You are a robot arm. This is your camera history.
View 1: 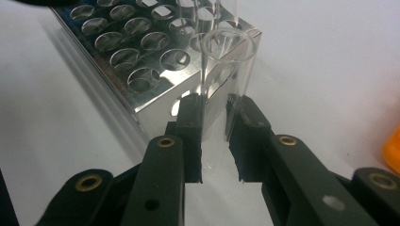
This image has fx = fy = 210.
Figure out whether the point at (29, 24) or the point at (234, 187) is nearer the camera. The point at (234, 187).
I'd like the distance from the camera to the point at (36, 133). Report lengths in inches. 7.4 in.
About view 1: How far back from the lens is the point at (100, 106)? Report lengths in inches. 7.9 in.
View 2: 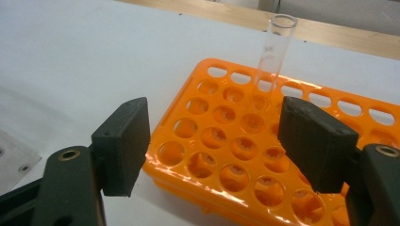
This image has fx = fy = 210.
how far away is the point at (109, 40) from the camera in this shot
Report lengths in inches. 11.8 in.
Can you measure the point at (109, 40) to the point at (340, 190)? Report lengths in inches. 12.7 in.
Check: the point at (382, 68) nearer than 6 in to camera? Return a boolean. False
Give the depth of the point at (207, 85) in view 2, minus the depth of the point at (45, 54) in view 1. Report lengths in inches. -2.4 in.
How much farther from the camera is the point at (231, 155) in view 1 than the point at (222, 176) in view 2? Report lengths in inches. 1.5 in.
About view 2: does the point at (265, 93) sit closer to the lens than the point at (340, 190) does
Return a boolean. False
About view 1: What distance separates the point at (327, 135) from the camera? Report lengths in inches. 6.9 in.
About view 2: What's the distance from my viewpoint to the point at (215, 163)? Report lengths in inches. 5.3 in.
